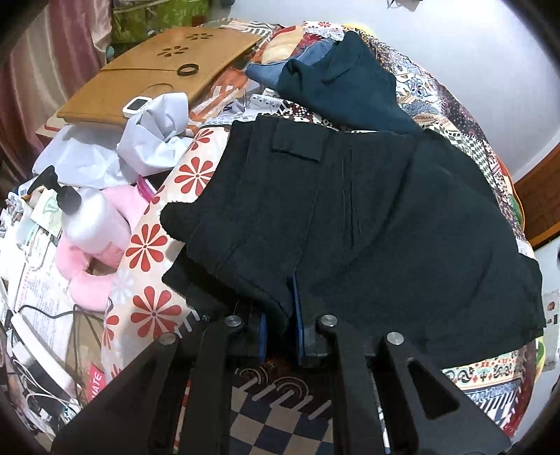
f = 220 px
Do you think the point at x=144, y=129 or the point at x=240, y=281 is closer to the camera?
The point at x=240, y=281, by the look of it.

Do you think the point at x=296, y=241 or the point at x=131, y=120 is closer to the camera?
The point at x=296, y=241, by the look of it.

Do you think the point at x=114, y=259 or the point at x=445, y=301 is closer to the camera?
The point at x=445, y=301, by the look of it.

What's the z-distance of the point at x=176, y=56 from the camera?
The point at x=176, y=56 sits about 33.2 centimeters away.

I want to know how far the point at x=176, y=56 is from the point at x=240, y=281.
Close to 51.9 centimeters.

